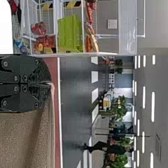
Prompt: How far is the spot at pixel (80, 108) to the spot at pixel (75, 39)?
(a) 3.7m (b) 7.7m (c) 5.4m
Response: a

Prompt: Find the depth of the spot at pixel (56, 106).
(a) 3.2m (b) 1.5m
Response: a

Prompt: Given the spot at pixel (80, 108) and the spot at pixel (141, 38), return the one farther from the camera.
(a) the spot at pixel (141, 38) (b) the spot at pixel (80, 108)
Response: b

